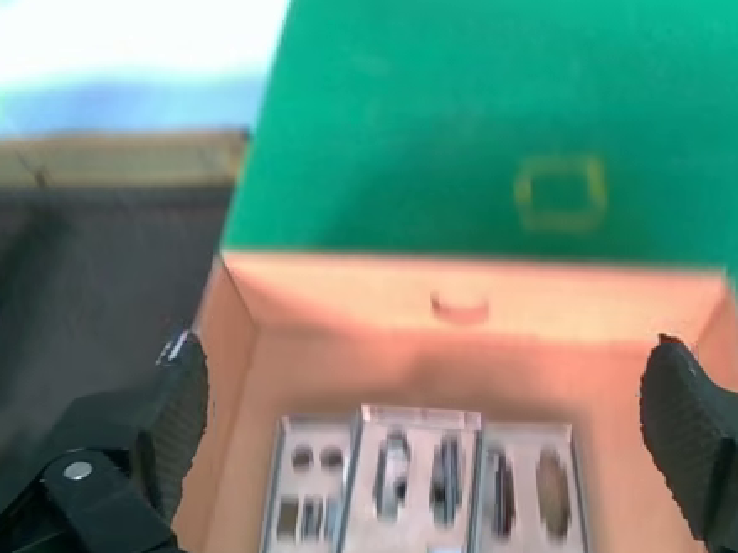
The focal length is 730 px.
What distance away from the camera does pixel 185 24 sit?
0.63 m

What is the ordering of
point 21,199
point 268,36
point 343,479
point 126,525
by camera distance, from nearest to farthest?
point 126,525
point 343,479
point 21,199
point 268,36

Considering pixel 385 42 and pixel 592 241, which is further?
pixel 385 42

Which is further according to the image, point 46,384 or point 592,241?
point 46,384

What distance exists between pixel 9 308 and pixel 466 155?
0.27 metres

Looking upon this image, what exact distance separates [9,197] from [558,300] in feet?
1.19

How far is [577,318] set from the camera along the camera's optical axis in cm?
26.9

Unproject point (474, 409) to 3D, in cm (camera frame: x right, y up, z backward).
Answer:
(4.0, -5.0, -27.4)

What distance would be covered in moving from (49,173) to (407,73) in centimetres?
23.7

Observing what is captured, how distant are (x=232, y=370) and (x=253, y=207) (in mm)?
96

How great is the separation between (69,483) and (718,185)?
0.30 metres

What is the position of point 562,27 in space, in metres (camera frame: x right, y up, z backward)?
(0.102, 0.130, -0.390)

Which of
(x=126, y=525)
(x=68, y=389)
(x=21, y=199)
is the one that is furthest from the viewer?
(x=21, y=199)

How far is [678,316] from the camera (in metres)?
0.26

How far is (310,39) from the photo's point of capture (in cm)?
41.1

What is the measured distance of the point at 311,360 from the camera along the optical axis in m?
0.29

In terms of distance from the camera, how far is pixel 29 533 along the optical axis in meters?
0.10

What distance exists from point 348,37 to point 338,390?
21.3 cm

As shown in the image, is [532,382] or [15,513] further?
[532,382]

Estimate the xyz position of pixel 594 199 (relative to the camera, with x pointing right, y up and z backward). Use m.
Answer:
(0.100, 0.034, -0.325)

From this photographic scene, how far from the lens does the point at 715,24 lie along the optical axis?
37.6cm

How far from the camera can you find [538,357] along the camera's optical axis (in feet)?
0.93

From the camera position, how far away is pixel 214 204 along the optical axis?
0.44m
